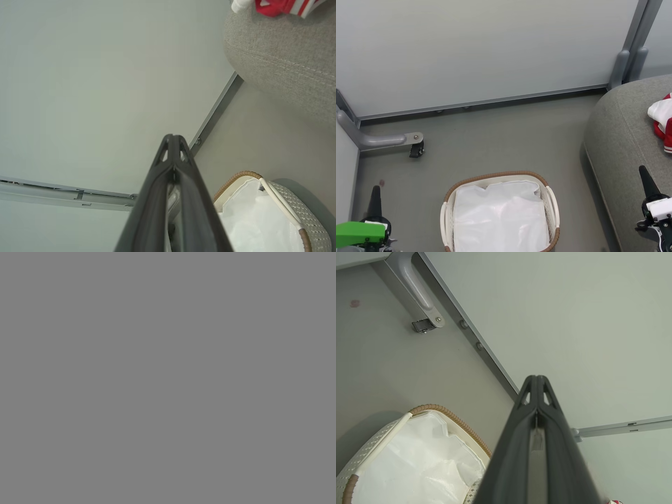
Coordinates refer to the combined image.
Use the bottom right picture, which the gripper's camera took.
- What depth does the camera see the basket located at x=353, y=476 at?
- around 27.2 cm
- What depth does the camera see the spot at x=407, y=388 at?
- around 52.9 cm
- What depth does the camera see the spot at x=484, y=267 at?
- around 53.7 cm
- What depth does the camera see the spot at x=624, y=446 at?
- around 85.1 cm
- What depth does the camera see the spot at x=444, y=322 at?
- around 58.3 cm
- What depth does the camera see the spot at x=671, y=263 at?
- around 36.9 cm
